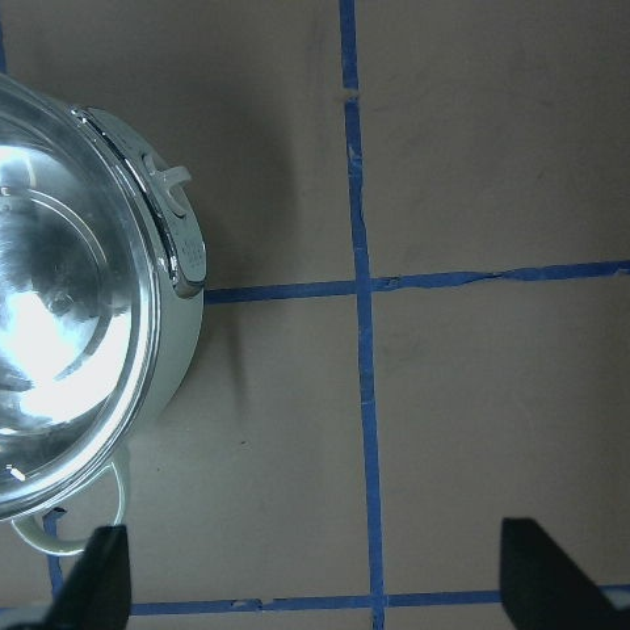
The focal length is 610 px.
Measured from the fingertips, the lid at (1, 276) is 0.30 meters away.
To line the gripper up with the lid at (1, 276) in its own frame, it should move 0.18 meters left and 0.06 meters up.
